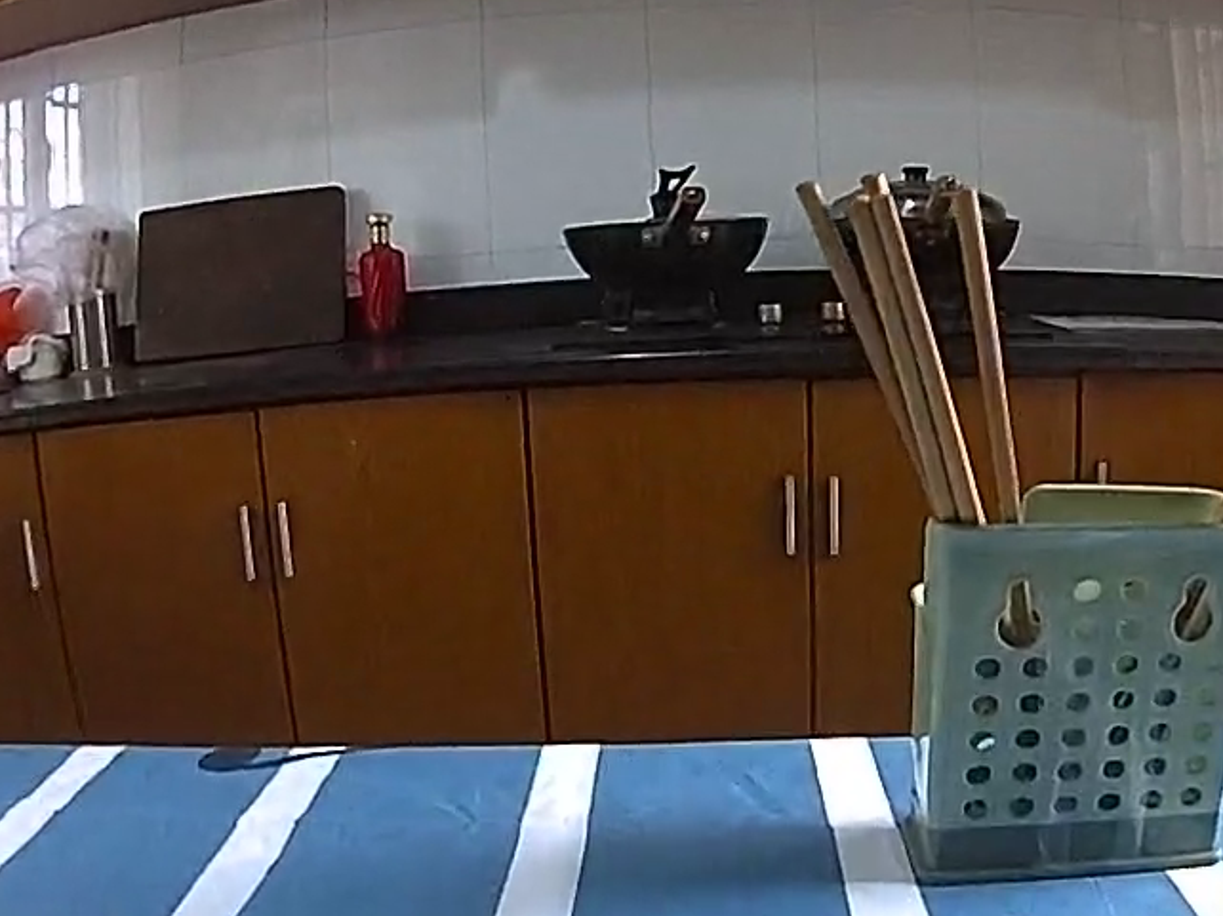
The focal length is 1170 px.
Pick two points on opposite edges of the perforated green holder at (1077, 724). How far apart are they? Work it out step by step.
Physical size ≈ 14.8 cm
Edges: (1081, 871), (1097, 490)
Size in the image = √((1097 - 1081)² + (871 - 490)²) = 381 px
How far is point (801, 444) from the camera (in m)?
1.503
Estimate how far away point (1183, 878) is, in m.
0.419
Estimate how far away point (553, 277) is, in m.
1.973
